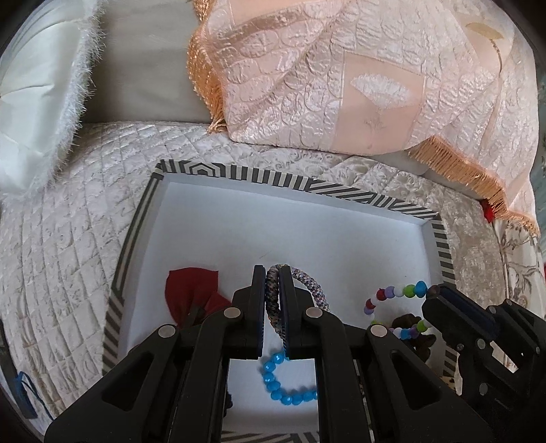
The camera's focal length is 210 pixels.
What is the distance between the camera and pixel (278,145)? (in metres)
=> 0.254 m
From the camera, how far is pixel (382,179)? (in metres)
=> 0.269 m
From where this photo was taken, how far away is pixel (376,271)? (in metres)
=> 0.193 m
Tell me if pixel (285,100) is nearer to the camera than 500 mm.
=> Yes
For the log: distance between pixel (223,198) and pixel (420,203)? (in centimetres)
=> 27.7 cm
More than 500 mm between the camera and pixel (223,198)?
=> No
